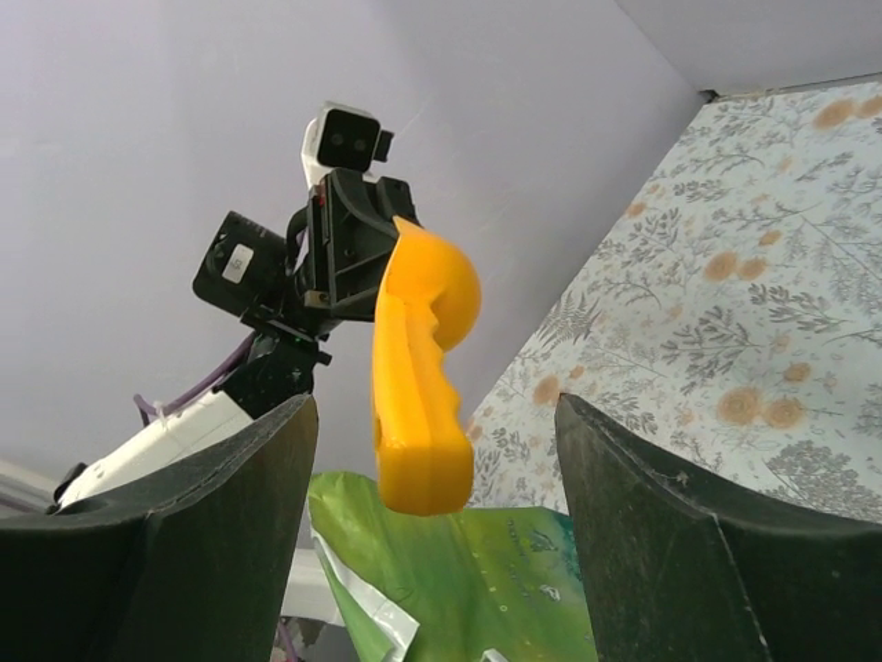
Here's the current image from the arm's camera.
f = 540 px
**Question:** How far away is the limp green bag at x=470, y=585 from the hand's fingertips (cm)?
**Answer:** 20.4 cm

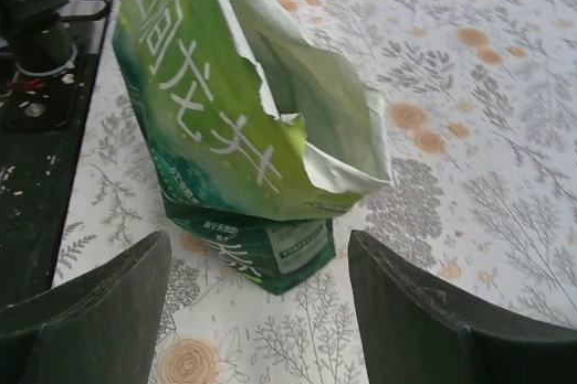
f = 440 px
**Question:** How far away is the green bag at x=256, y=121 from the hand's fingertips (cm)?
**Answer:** 5.2 cm

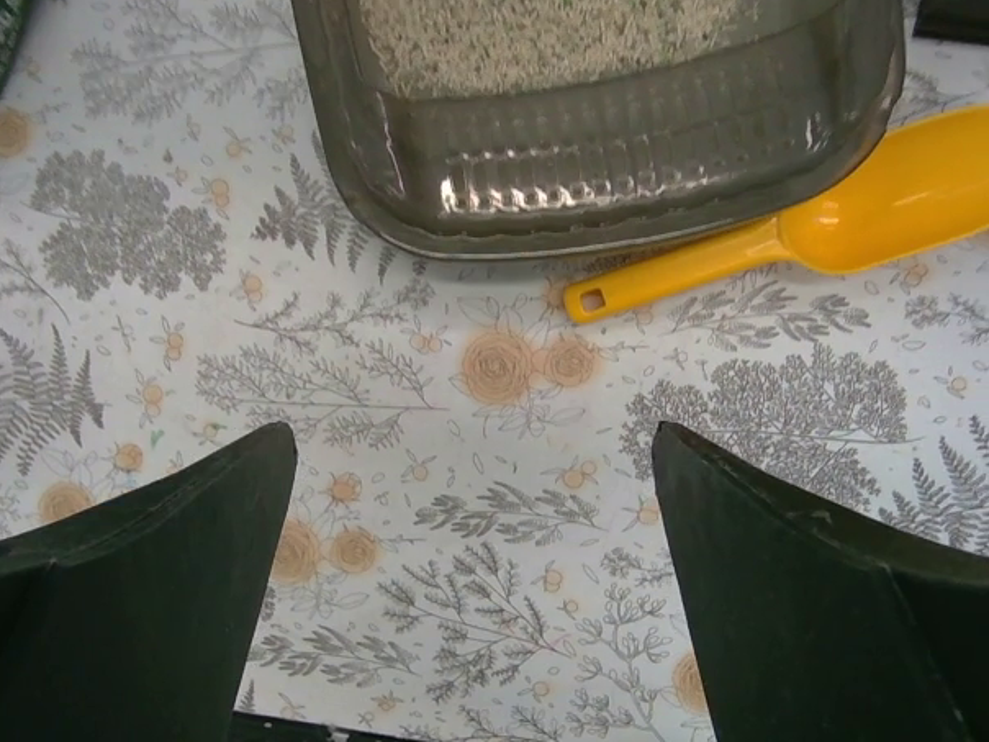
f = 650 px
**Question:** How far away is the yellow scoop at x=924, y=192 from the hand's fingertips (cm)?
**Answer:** 26.6 cm

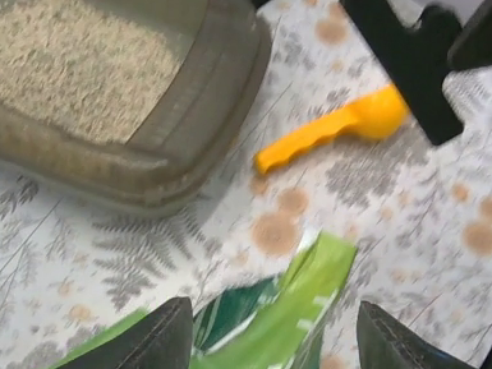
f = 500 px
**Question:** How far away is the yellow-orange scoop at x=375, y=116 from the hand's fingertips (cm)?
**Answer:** 41.0 cm

